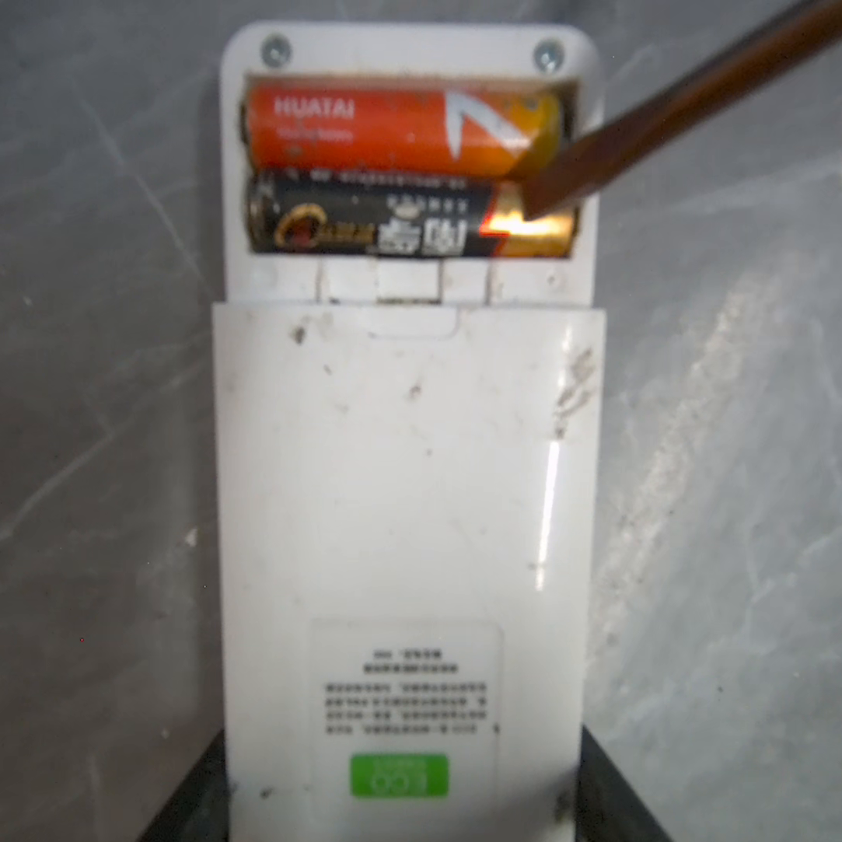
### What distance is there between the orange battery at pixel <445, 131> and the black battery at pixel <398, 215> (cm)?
I get 1.2 cm.

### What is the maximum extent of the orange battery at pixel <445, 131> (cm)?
It's about 4.3 cm long.

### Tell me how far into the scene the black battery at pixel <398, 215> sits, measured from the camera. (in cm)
About 7.1 cm.

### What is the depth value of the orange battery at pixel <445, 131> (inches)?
2.8 in, roughly.

